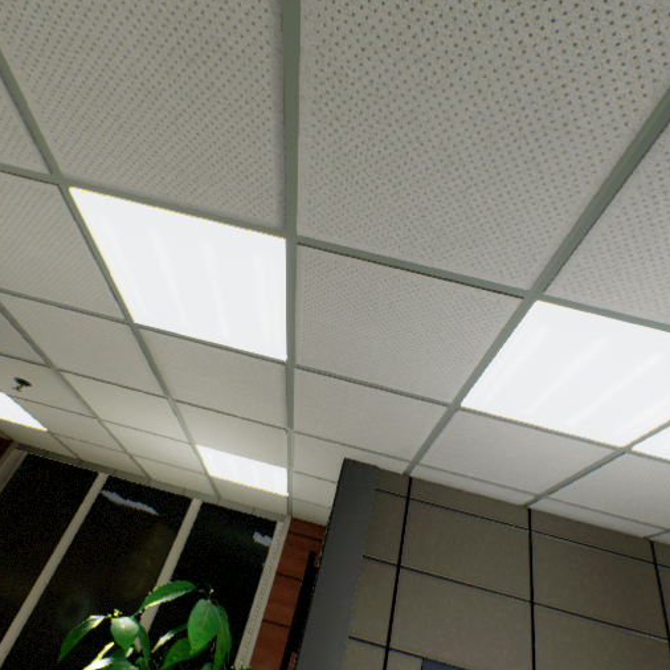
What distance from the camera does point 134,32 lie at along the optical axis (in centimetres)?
125

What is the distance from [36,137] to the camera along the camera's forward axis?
1667 millimetres

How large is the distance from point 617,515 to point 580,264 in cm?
270

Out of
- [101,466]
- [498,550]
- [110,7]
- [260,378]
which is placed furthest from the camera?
[101,466]

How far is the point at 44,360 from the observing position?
11.3ft

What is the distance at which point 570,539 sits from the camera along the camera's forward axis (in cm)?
334

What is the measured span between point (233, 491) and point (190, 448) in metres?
1.36

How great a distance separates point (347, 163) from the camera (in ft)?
4.62

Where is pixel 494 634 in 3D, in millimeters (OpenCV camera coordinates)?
(1122, 2094, 2942)

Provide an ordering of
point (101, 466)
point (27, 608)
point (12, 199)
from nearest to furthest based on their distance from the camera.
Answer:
point (12, 199)
point (27, 608)
point (101, 466)

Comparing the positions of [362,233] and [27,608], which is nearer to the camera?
[362,233]

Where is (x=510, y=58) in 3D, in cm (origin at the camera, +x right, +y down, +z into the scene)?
(45, -70, 106)

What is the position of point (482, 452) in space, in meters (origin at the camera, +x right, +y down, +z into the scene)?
(1.01, 0.80, 2.86)

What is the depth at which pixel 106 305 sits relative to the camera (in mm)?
2521

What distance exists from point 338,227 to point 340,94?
488 millimetres

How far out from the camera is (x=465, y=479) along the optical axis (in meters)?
3.32

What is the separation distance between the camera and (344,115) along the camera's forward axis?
1284 mm

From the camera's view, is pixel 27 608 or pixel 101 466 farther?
pixel 101 466

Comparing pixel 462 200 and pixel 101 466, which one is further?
pixel 101 466

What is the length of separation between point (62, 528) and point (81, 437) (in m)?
1.58

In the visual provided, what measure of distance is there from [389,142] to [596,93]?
560mm

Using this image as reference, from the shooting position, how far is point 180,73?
1309mm

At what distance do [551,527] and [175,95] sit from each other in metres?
3.82
